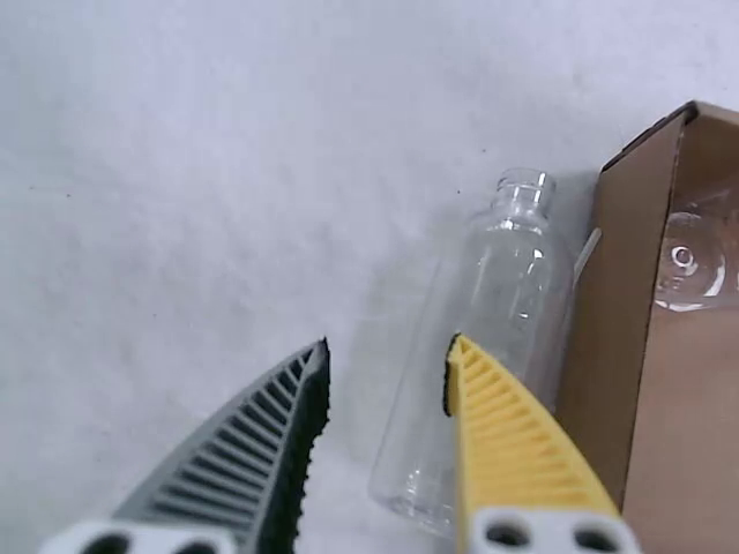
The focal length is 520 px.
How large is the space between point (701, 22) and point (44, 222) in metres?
0.263

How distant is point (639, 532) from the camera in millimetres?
170

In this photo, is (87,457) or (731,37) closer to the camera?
(87,457)

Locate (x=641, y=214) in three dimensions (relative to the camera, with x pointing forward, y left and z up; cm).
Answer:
(15.2, -7.9, 1.9)

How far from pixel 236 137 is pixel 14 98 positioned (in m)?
0.076

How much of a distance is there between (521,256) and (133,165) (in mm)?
138

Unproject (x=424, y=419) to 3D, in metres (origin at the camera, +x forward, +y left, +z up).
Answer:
(0.171, -0.018, -0.046)

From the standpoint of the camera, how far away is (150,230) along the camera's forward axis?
0.175 metres

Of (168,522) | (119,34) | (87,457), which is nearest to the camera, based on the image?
(168,522)

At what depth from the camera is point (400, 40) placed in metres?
0.199

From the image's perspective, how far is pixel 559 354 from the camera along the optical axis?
0.179 m

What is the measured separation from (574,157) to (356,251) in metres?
0.090

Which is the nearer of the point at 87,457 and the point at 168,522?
the point at 168,522

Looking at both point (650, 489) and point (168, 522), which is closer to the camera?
point (168, 522)

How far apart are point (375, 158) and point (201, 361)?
9.2 centimetres

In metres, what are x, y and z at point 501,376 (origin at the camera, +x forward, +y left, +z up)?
(0.120, -0.030, -0.022)

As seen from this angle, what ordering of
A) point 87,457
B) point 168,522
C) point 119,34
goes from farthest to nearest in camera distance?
1. point 119,34
2. point 87,457
3. point 168,522

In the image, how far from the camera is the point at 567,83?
0.202 m

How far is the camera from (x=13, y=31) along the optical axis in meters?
0.185

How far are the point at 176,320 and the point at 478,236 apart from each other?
10.7 centimetres

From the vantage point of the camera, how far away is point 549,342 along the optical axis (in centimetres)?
17.9

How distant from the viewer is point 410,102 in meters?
0.194

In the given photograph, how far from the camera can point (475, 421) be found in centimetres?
10.6
